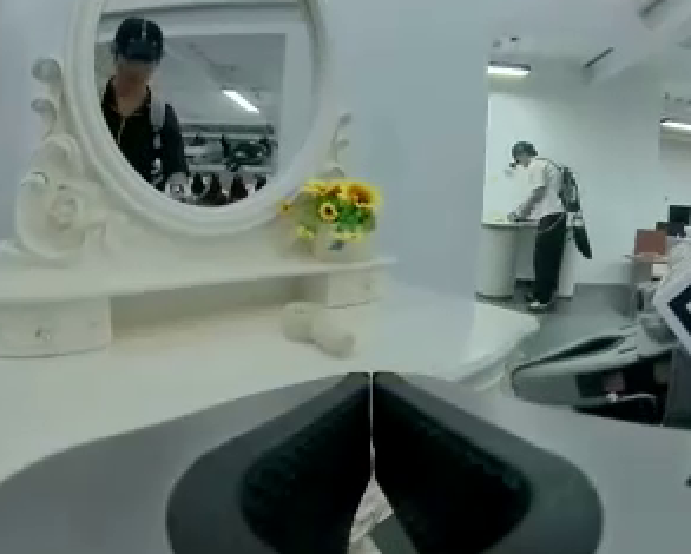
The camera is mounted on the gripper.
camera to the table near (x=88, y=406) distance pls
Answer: 34.7 cm
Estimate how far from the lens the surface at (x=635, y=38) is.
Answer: 194.0 cm
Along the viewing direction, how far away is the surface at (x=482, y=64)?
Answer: 96.8 cm
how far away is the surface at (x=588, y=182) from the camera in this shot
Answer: 330.7 cm
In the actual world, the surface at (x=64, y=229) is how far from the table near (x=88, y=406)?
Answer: 28.3 cm
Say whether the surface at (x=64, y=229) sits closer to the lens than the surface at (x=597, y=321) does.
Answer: yes
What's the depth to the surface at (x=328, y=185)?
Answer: 68.2 cm
